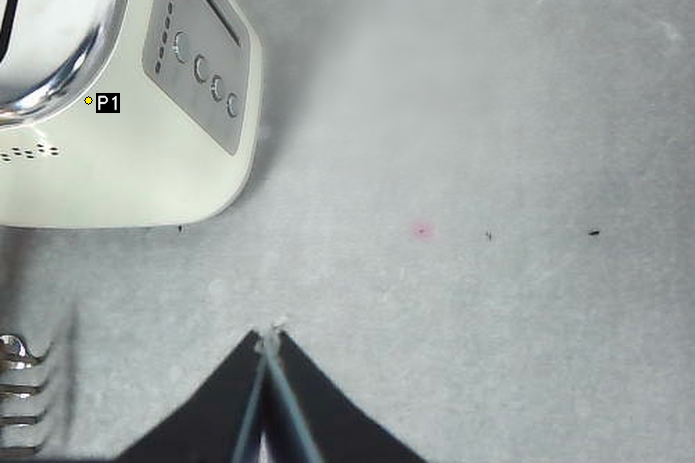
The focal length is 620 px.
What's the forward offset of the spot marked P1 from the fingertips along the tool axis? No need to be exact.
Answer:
14 centimeters
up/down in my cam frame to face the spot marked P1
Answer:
up
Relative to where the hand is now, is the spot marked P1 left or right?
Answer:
left
